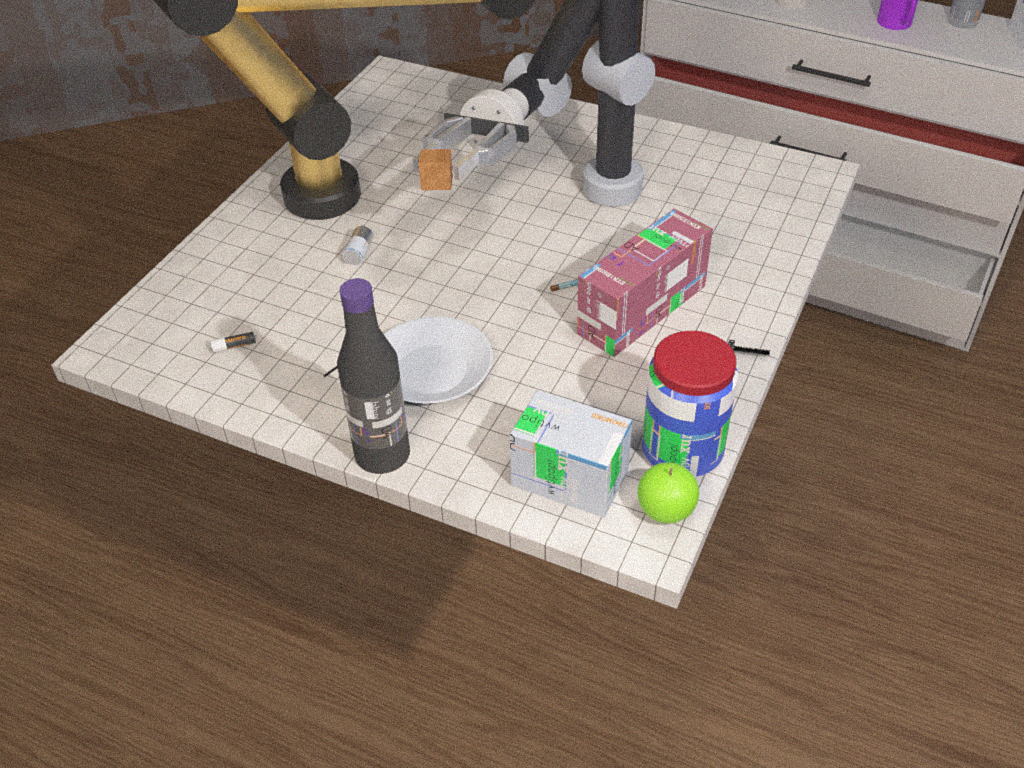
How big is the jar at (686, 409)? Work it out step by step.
Actual span ≈ 13.6 cm
Endpoints: (678, 463), (700, 331)
Span in pixels = √((700 - 678)² + (463 - 331)²) = 134 px
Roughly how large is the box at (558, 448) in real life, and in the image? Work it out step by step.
Actual span ≈ 13.0 cm
Endpoints: (510, 433), (627, 471)
Span in pixels = √((627 - 510)² + (471 - 433)²) = 123 px
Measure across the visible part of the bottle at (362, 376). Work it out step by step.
Actual span ≈ 5.8 cm
Endpoints: (340, 380), (399, 371)
Span in pixels = √((399 - 340)² + (380 - 371)²) = 60 px
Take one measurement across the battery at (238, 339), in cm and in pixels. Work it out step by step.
Actual span ≈ 5.0 cm
Endpoints: (212, 346), (255, 336)
Span in pixels = √((255 - 212)² + (346 - 336)²) = 44 px
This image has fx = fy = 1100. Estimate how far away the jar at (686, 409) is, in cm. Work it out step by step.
Depth = focal length · actual span / span in pixels = 1100 · 13.6 / 134 = 111.6 cm
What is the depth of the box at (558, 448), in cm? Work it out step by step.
Depth = focal length · actual span / span in pixels = 1100 · 13.0 / 123 = 116.3 cm
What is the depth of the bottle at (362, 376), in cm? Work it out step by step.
Depth = focal length · actual span / span in pixels = 1100 · 5.8 / 60 = 106.3 cm
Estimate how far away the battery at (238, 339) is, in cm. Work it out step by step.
Depth = focal length · actual span / span in pixels = 1100 · 5.0 / 44 = 125.0 cm
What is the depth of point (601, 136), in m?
1.421
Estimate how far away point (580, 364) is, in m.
1.266
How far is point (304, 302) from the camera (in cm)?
135.2
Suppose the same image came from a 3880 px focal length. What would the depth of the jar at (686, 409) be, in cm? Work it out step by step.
Depth = focal length · actual span / span in pixels = 3880 · 13.6 / 134 = 393.8 cm
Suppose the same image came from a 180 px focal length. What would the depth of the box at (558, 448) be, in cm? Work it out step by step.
Depth = focal length · actual span / span in pixels = 180 · 13.0 / 123 = 19.0 cm
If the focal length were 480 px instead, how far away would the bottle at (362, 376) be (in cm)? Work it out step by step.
Depth = focal length · actual span / span in pixels = 480 · 5.8 / 60 = 46.4 cm
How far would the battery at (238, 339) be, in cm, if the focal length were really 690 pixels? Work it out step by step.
Depth = focal length · actual span / span in pixels = 690 · 5.0 / 44 = 78.4 cm
